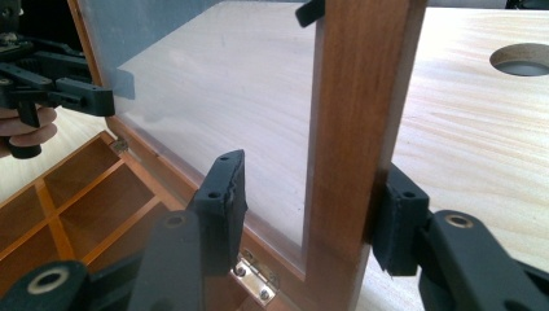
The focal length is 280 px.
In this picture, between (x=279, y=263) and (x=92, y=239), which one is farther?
(x=92, y=239)

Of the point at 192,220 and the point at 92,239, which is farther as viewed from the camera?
the point at 92,239

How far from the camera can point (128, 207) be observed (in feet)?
0.724

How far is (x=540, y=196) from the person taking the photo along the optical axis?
164 mm

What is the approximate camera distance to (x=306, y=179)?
0.280 ft

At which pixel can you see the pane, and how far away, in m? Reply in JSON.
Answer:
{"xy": [222, 91], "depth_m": 0.107}

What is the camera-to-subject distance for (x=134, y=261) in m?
0.063

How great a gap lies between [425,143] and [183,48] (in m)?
0.182

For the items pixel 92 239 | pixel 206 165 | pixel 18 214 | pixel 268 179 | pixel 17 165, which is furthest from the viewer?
pixel 17 165

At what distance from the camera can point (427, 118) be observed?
227 millimetres

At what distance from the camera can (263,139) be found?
9.5 cm

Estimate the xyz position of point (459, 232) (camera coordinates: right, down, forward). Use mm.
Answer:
(41, 17, 63)

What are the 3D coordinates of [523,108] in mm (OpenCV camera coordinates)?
(185, -35, 207)

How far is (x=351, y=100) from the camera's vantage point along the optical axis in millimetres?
65

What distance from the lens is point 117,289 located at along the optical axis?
0.060m

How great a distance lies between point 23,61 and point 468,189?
0.355 m

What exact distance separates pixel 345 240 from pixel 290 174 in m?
0.026

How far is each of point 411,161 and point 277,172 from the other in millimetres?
147
